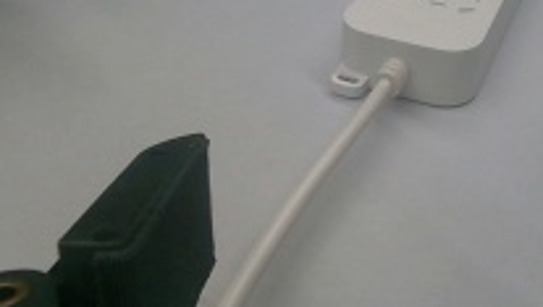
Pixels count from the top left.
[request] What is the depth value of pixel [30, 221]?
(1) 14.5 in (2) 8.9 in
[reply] 2
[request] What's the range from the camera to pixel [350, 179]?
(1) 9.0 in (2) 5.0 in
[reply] 1
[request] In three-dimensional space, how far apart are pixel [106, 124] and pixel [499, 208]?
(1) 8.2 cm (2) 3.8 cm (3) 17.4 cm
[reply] 3
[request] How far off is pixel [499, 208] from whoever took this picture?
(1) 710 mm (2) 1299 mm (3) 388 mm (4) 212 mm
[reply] 4
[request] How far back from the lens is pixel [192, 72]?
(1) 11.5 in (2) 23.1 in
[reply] 1
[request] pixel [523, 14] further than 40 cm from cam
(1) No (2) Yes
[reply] 1
